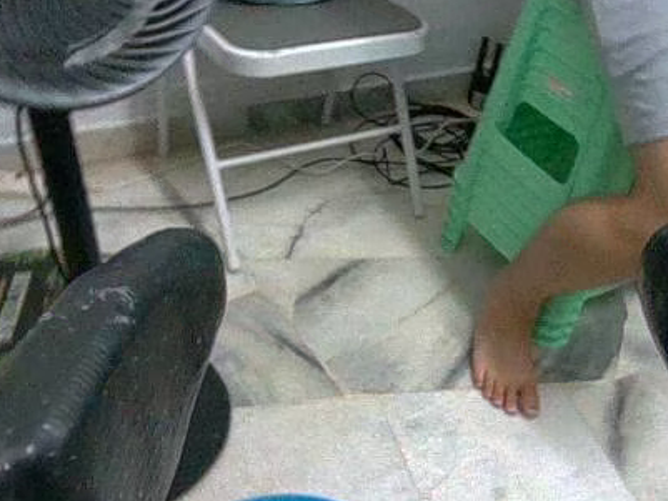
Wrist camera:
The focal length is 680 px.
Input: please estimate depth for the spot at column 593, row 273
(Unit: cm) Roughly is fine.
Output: 81
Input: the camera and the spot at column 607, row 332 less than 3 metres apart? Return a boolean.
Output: true
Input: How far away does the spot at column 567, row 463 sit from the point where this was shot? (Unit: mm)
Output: 940
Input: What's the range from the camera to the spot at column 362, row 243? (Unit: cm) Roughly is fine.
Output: 126
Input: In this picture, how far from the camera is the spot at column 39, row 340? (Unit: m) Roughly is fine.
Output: 0.07
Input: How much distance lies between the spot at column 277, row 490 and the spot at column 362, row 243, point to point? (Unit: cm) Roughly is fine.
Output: 50
